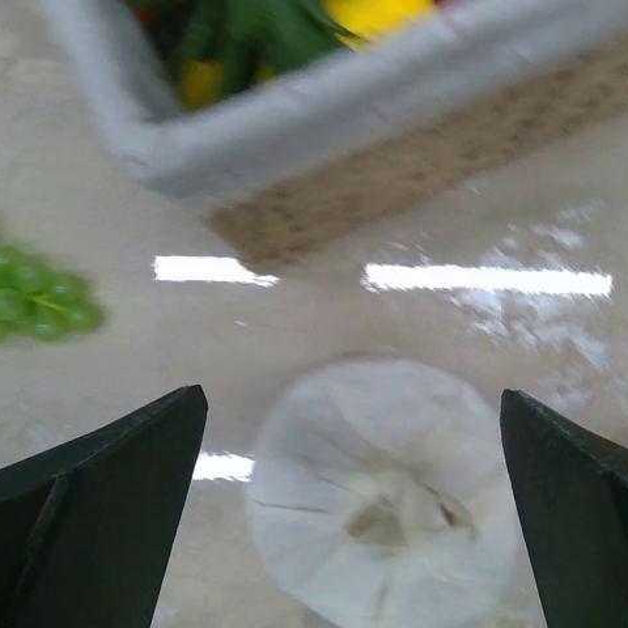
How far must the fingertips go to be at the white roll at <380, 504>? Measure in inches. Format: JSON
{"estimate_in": 3.3}
